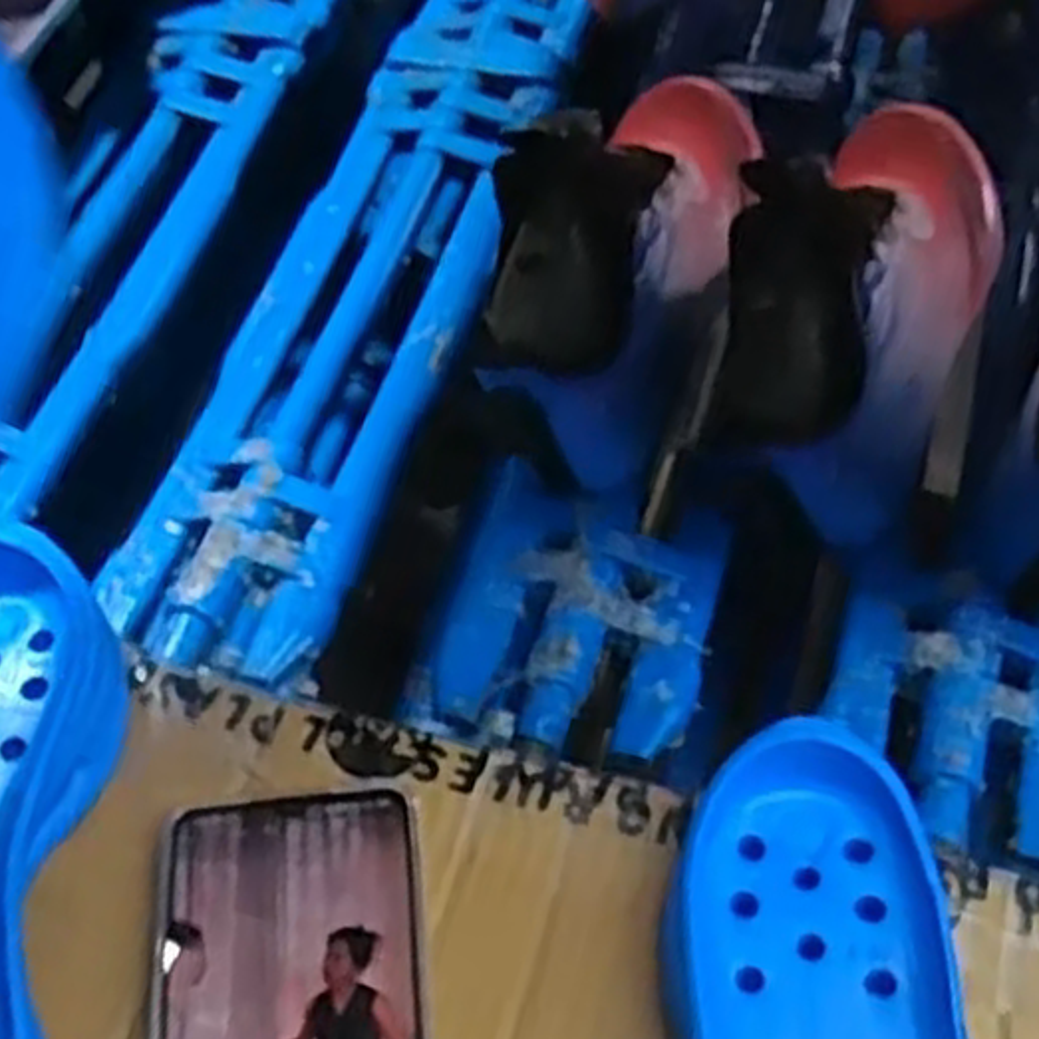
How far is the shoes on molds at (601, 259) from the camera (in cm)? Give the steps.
Edge pixels: (705, 77), (580, 489)
Physical size across the view ≈ 17.7 cm
Apparent size = √((705 − 580)² + (489 − 77)²) = 431 px
Focal length ≈ 1410 px
Depth = focal length × physical size ÷ apparent size = 1410 × 17.7 ÷ 431 = 57.9 cm
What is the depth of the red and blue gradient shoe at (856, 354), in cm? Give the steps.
Edge pixels: (909, 104), (833, 548)
Physical size across the view ≈ 18.1 cm
Apparent size = √((909 − 833)² + (548 − 104)²) = 450 px
Depth = focal length × physical size ÷ apparent size = 1410 × 18.1 ÷ 450 = 56.7 cm
